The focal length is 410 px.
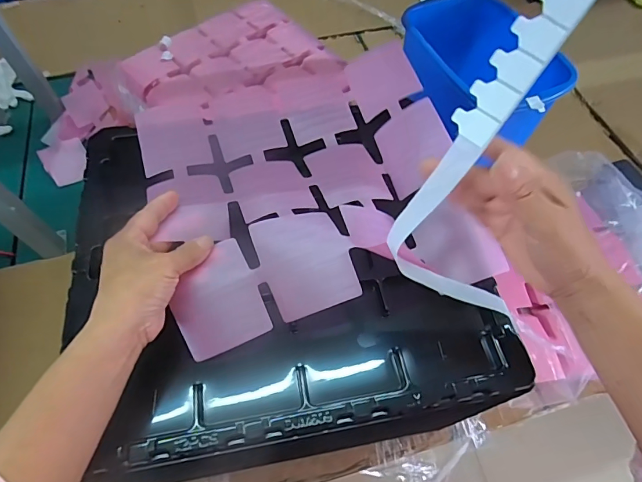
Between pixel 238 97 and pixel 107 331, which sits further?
pixel 238 97

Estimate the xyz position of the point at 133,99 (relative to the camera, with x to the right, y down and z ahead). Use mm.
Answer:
(-329, -248, 724)

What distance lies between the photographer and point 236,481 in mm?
508

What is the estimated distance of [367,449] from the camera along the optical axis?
0.532 meters

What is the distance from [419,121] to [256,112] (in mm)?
183

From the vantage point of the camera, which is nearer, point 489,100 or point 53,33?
point 489,100

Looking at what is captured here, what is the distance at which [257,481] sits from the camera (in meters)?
0.513

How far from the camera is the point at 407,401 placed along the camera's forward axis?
32.0 centimetres

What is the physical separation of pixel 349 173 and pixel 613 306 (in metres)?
0.256

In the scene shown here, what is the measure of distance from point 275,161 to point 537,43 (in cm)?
26.6

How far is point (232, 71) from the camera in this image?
2.331 feet

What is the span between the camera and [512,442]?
1.142 metres

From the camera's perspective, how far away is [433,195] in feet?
0.975

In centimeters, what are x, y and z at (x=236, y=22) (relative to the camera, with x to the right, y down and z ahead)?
(-15.9, -41.2, 77.9)

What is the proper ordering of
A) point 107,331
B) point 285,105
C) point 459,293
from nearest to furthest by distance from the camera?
point 107,331, point 459,293, point 285,105

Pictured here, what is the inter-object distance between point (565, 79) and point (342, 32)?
1.880 ft

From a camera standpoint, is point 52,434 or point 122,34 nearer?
point 52,434

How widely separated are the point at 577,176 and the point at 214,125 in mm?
570

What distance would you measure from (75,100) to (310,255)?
0.742m

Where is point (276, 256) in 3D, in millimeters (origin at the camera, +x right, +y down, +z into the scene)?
(-38, 13, 348)

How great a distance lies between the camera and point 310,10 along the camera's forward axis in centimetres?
104.5

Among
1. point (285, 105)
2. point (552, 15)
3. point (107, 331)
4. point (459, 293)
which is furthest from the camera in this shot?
point (285, 105)

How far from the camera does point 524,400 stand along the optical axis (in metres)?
0.518
